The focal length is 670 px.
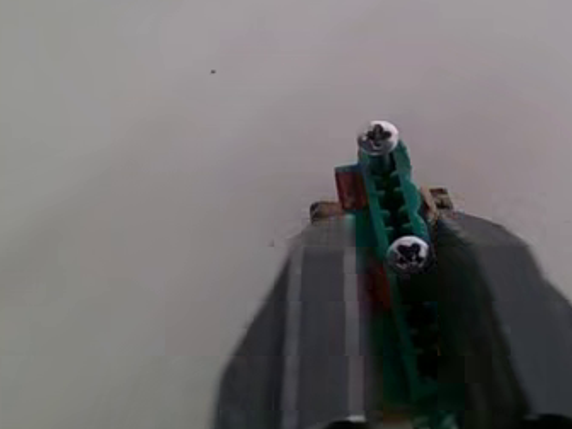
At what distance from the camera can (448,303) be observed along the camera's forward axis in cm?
8.8

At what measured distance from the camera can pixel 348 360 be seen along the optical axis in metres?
0.065

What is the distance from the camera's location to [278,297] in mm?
77

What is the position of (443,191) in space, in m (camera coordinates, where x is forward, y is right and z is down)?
(0.116, 0.028, -0.004)

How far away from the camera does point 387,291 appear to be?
9.7 centimetres

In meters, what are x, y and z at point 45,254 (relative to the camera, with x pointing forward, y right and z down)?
(0.133, -0.047, 0.008)

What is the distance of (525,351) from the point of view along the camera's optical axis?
2.52 inches

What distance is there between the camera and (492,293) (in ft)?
0.231

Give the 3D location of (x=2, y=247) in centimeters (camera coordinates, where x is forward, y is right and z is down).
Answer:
(13.6, -5.6, 0.7)

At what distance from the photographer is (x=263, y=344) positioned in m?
0.070

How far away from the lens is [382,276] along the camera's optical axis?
0.098 m

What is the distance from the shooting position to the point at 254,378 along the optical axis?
0.220ft
